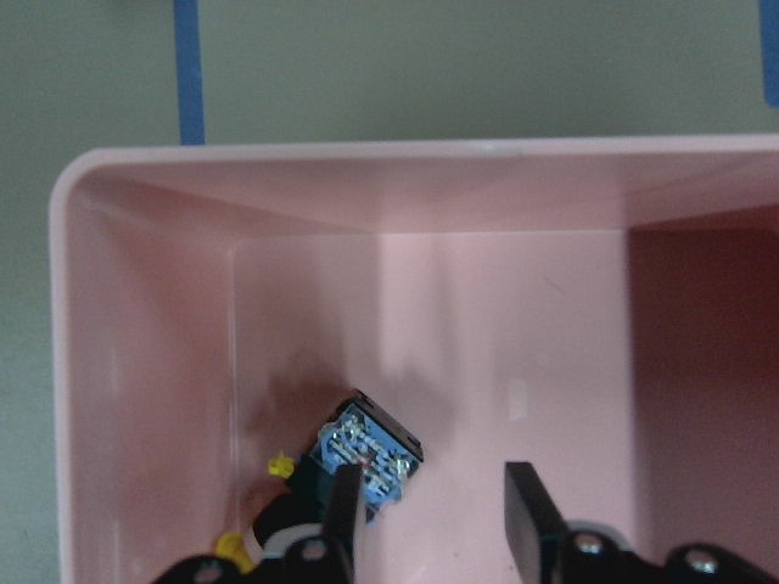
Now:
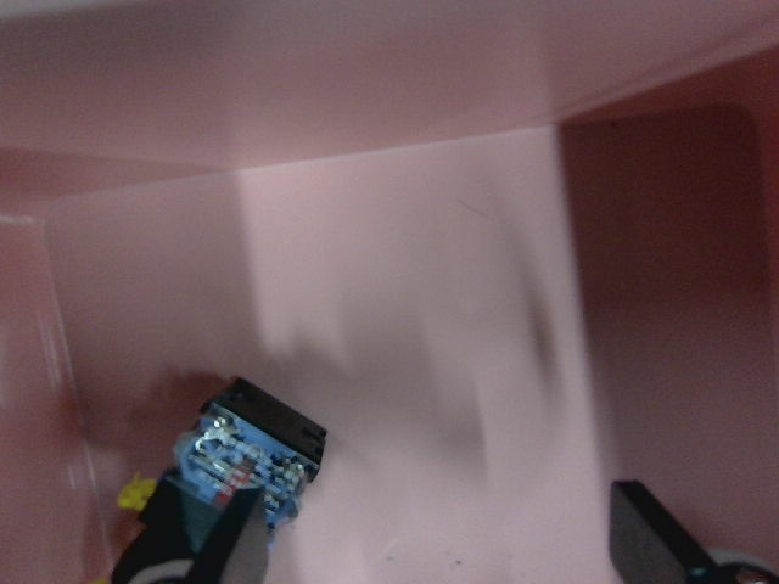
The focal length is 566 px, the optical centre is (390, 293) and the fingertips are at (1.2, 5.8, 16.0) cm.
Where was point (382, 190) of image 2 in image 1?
[487, 262]
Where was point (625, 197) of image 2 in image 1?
[675, 292]
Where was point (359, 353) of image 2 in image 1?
[453, 386]
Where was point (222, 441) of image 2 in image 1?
[353, 433]
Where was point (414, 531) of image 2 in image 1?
[478, 535]
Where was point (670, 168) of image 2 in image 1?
[713, 273]
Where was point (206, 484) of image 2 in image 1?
[338, 465]
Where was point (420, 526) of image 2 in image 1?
[483, 533]
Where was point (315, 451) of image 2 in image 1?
[419, 453]
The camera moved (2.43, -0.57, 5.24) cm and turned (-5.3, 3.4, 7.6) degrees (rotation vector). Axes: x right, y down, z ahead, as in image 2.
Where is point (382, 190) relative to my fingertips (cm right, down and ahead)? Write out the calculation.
Match in image 1: (487, 262)
Lens distortion: small
With the camera's turn undone = (487, 262) rotated by (5.3, -3.4, -7.6) degrees = (445, 199)
Shift in x = 445 - 382 = 63 px
Pixels from centre = 445 - 390 = 55 px
Depth = (focal length * move right - pixels from centre * move ahead) / shift = (566 * 2.43 - 55 * 5.24) / 63 = (1375.38 - 288.2) / 63 = 1087.18 / 63 = 17.3 cm
Right of the camera = (x - centre x) * depth / focal length = (382 - 390) * 17.3 / 566 = -0.2 cm
Down from the camera = (y - centre y) * depth / focal length = (190 - 293) * 17.3 / 566 = -3.1 cm
From the fingertips = (right, down, depth) - fingertips = (-0.2, -3.1, 17.3) - (1.2, 5.8, 16.0) = (-1.4, -8.9, 1.3) cm
Between the fingers? no
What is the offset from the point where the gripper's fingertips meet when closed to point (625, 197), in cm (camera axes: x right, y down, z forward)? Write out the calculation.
Match in image 1: (675, 292)
Lens distortion: small
With the camera's turn undone = (675, 292) rotated by (5.3, -3.4, -7.6) degrees = (630, 206)
Shift in y = 206 - 197 = 9 px, too small to triangulate
Estimated depth: about 17.1 cm
Right of the camera = (x - centre x) * depth / focal length = (625 - 390) * 17.1 / 566 = 7.1 cm
Down from the camera = (y - centre y) * depth / focal length = (197 - 293) * 17.1 / 566 = -2.9 cm
From the fingertips = (right, down, depth) - fingertips = (7.1, -2.9, 17.1) - (1.2, 5.8, 16.0) = (5.9, -8.7, 1.1) cm
Between the fingers? no
